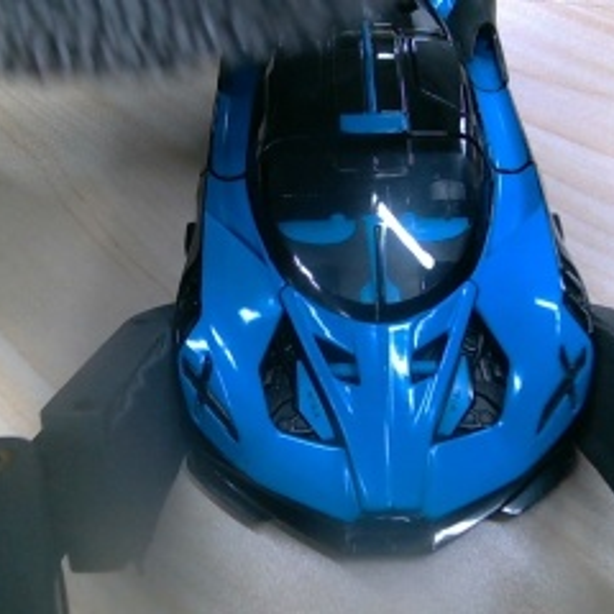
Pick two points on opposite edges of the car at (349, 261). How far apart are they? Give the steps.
True size: about 7.7 cm
Opposite edges: (282, 52), (441, 543)
Size in pixels = sqrt((441 - 282)^2 + (543 - 52)^2) = 516 px
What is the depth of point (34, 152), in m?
0.139
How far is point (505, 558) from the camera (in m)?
0.092
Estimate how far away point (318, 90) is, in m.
0.087
